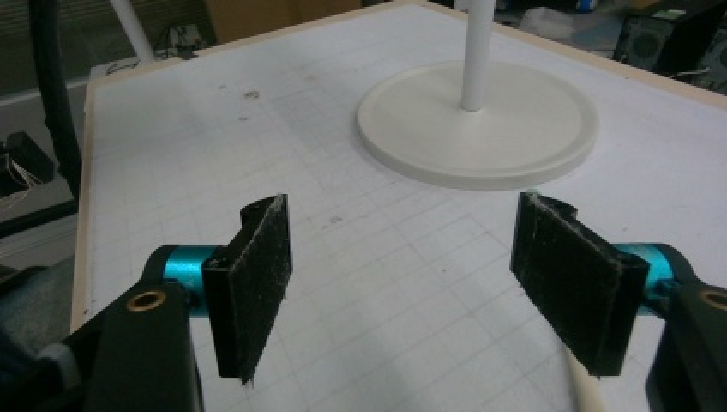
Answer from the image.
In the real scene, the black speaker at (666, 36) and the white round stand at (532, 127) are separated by 137 centimetres, point to point.
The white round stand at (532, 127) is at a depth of 30 centimetres.
